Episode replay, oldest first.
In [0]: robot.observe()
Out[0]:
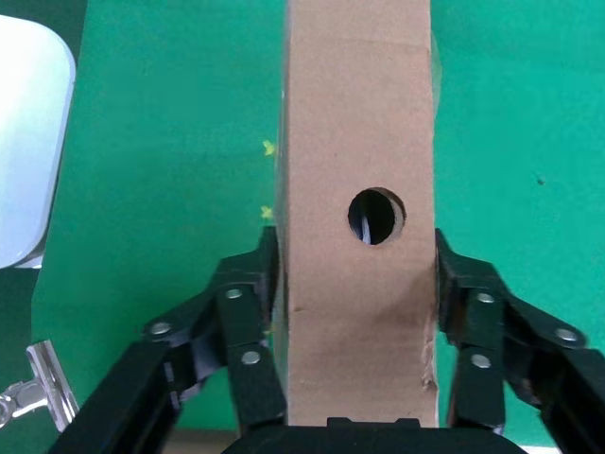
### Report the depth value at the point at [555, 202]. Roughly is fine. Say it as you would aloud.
four hundred seven millimetres

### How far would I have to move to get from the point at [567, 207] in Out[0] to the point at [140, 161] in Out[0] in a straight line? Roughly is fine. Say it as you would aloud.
four hundred twenty-two millimetres

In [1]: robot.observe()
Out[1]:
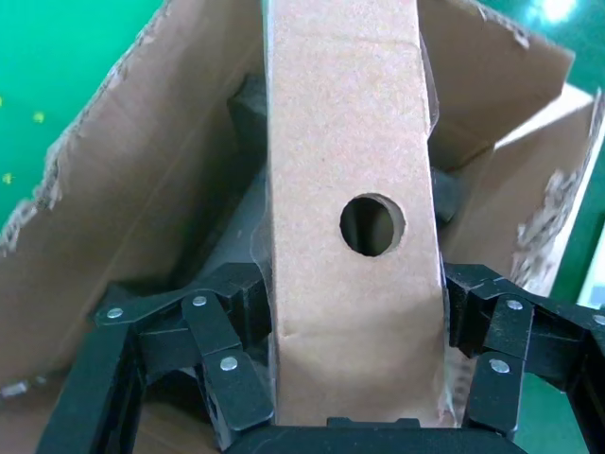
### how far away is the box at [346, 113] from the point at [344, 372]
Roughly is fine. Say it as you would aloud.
seventy-seven millimetres

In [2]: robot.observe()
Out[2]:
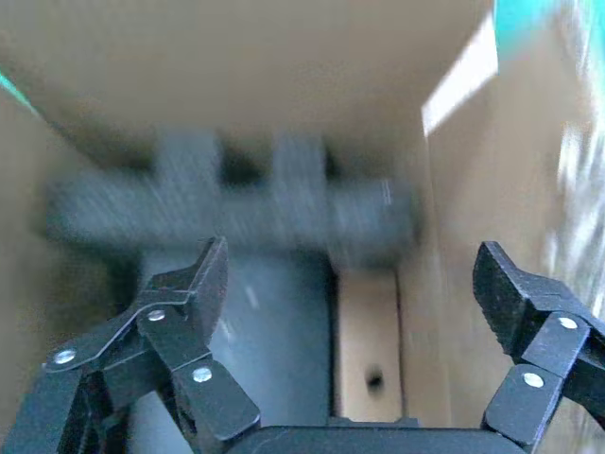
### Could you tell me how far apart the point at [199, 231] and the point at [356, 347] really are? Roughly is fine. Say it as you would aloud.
one hundred eighty millimetres

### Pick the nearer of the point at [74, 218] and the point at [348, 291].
the point at [74, 218]

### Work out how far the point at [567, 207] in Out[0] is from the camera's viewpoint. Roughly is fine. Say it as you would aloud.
four hundred seven millimetres

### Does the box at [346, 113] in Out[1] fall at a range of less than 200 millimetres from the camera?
yes

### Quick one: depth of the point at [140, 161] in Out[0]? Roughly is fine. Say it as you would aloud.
three hundred eighty-one millimetres

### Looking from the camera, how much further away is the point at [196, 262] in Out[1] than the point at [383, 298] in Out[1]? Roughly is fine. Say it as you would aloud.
three hundred eighty-seven millimetres

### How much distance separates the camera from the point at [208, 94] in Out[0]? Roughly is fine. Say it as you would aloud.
three hundred eighty-six millimetres

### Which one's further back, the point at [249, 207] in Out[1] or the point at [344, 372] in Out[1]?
the point at [249, 207] in Out[1]

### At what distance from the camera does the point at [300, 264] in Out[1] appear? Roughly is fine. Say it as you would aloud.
one hundred seventeen millimetres

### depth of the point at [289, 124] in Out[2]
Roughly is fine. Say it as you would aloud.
three hundred sixty millimetres

